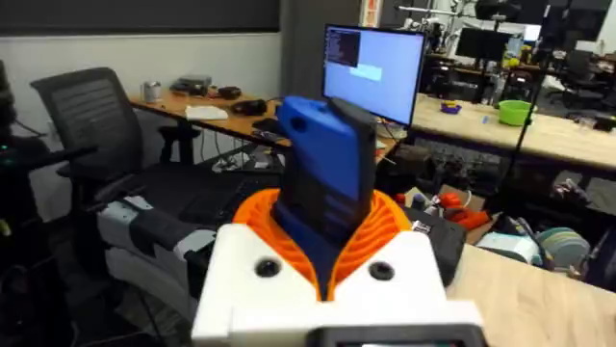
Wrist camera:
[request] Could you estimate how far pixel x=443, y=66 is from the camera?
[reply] 262.6 cm
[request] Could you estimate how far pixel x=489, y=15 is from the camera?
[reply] 561.6 cm
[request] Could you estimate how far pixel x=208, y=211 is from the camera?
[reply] 88.5 cm
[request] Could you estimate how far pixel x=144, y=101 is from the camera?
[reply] 199.1 cm
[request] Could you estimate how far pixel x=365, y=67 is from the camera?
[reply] 152.2 cm
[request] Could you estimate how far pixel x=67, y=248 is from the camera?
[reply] 204.6 cm
